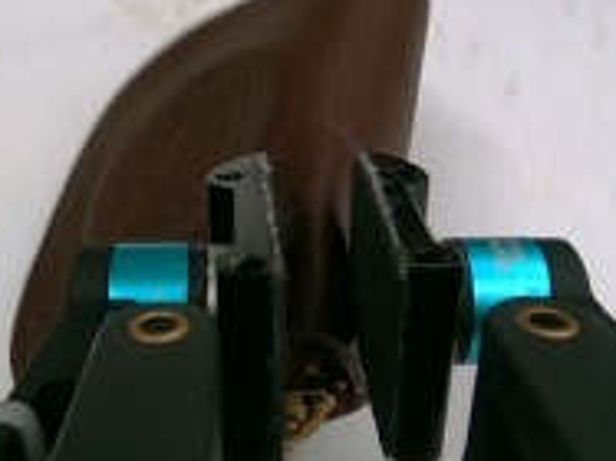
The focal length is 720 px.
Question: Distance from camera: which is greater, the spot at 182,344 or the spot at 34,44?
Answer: the spot at 34,44

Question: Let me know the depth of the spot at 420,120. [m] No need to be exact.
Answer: roughly 0.20 m

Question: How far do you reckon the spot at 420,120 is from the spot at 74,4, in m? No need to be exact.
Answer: roughly 0.13 m

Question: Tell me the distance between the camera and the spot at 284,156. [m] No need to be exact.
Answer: roughly 0.13 m

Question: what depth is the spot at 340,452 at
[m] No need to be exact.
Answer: roughly 0.15 m

